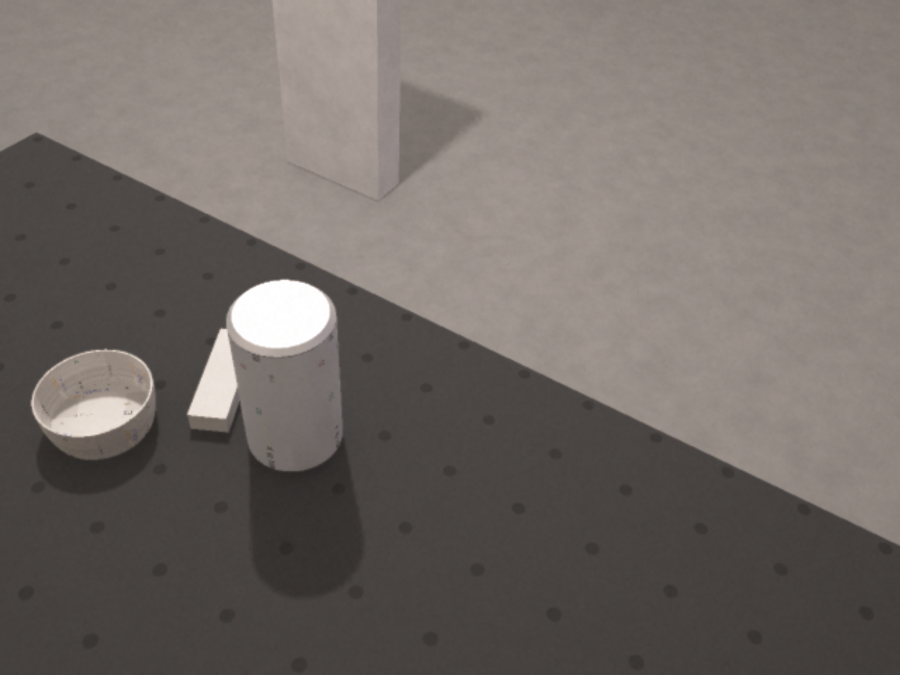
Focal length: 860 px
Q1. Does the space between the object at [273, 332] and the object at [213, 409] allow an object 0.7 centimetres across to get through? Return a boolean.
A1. True

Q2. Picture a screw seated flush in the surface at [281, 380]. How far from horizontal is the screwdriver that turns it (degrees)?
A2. 0

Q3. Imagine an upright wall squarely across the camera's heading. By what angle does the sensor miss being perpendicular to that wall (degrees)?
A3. 45

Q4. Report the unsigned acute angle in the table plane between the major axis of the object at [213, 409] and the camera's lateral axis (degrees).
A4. 85

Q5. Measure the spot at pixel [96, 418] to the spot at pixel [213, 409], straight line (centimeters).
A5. 8.3

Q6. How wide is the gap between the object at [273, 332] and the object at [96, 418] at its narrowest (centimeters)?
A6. 6.4

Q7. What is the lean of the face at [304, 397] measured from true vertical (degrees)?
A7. 0

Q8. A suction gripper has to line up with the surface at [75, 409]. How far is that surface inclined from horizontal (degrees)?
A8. 0

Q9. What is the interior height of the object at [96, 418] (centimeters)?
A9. 2.8

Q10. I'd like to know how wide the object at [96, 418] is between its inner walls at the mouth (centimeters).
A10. 7.6

